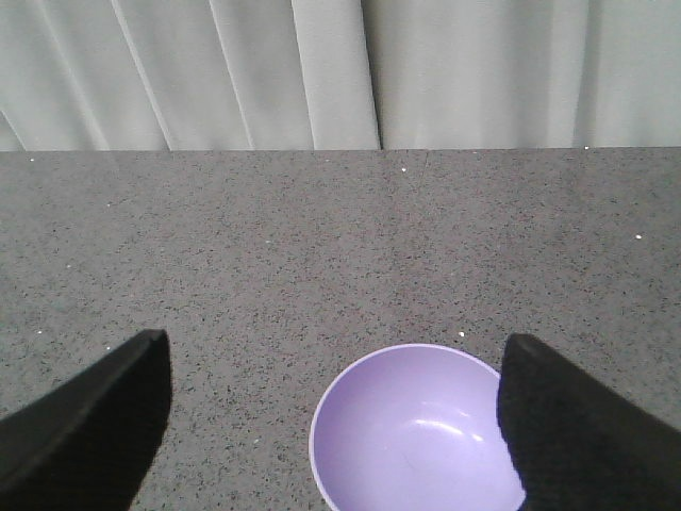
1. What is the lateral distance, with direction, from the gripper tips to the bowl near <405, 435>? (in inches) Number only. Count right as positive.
1.8
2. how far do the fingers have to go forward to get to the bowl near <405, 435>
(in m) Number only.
0.187
